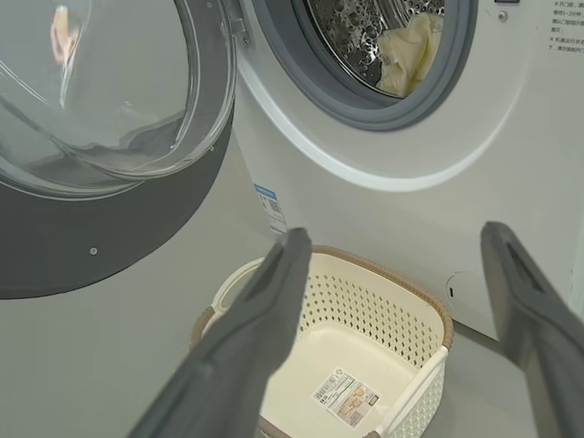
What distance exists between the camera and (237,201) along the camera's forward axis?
104.3cm

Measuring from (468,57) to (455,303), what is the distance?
0.333m

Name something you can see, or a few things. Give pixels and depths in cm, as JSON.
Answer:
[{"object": "grey gasket", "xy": [363, 109], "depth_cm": 51.8}, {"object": "clothes", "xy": [412, 53], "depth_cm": 52.0}]

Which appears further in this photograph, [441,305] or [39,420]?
[39,420]

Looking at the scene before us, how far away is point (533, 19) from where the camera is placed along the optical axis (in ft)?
0.952

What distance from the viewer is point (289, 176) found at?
70.1cm

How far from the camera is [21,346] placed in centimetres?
82.1

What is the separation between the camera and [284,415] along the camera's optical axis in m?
0.564

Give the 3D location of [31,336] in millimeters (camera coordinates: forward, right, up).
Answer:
(837, -419, -190)

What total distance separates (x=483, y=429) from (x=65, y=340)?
65.8cm

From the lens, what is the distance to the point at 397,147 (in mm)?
508

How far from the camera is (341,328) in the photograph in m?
0.644

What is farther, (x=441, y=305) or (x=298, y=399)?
(x=298, y=399)

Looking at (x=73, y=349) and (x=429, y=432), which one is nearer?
(x=429, y=432)

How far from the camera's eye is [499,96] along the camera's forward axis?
35.7cm

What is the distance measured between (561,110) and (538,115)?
0.021 meters

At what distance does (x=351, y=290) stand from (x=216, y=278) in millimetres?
305

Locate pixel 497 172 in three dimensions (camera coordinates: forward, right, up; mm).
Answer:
(389, 197, 44)
